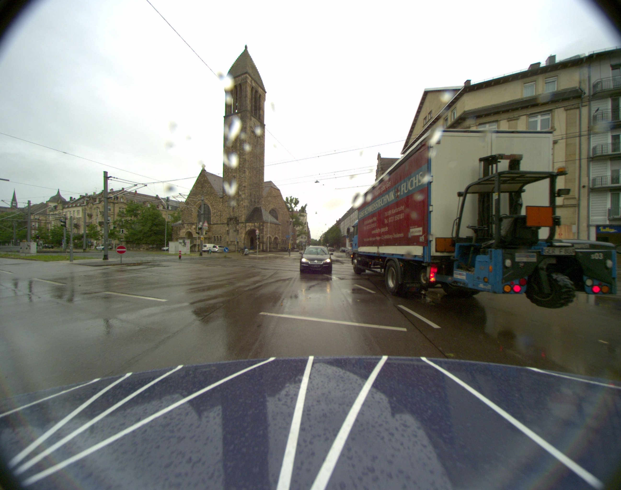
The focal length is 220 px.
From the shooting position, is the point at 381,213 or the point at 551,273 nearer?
the point at 551,273

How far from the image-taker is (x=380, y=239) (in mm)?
7311

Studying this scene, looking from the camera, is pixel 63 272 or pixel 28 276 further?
pixel 63 272

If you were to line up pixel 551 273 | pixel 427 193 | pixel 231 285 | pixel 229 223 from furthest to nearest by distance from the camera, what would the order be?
pixel 229 223 > pixel 231 285 > pixel 427 193 > pixel 551 273

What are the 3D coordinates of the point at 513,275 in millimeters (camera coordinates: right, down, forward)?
(2942, 413, 3180)

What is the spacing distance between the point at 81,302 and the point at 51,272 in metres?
9.66

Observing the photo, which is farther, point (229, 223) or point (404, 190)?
point (229, 223)

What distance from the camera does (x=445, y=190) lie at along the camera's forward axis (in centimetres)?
434

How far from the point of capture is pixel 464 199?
13.0 ft

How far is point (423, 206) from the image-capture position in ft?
15.1

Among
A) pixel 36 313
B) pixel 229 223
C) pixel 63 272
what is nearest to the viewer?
pixel 36 313

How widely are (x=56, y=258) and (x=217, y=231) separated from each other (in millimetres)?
34701

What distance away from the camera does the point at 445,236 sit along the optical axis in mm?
4326

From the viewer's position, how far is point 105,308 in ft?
18.8

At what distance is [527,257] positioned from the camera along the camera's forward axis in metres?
3.18

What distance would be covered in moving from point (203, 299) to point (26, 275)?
12164 mm

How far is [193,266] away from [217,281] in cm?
707

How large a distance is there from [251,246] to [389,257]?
48.6 meters

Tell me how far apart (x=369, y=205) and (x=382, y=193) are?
1467mm

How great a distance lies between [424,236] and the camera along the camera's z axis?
4540 millimetres

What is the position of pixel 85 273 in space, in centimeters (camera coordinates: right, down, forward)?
(-1241, 141, 1196)

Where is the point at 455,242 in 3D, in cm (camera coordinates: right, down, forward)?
(287, -10, 435)

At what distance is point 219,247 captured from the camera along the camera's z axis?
46.3 metres
